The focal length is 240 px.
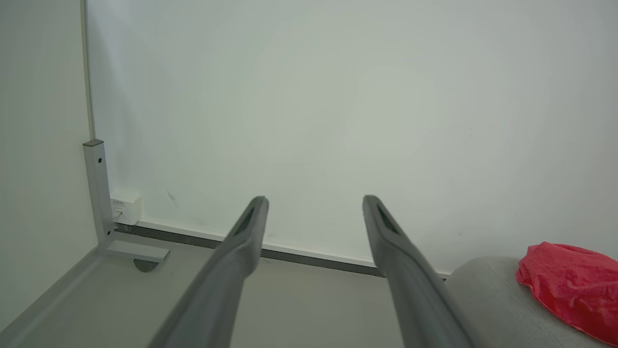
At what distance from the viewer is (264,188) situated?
75.7cm

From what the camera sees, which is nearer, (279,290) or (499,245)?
(279,290)

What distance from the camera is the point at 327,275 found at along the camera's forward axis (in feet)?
2.829

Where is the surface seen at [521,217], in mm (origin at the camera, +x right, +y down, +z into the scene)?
(769, 118, 832)

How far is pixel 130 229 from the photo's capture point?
2.541 feet

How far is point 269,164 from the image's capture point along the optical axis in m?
0.724

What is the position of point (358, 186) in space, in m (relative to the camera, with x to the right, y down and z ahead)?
(0.156, 0.005, 0.764)

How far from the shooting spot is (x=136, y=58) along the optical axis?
0.593 m

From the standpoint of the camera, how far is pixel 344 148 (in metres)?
0.712

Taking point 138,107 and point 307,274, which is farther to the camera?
point 307,274

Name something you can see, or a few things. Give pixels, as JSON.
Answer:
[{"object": "clothing", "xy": [575, 285]}]

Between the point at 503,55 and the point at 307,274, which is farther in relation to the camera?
the point at 307,274

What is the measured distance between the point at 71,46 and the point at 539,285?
106.1 cm

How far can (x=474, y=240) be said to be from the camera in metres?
0.871

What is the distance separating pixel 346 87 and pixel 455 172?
1.462ft

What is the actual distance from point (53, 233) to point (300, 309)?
63.6cm

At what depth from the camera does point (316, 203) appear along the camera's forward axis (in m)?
0.785

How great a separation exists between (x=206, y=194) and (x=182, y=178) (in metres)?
0.088
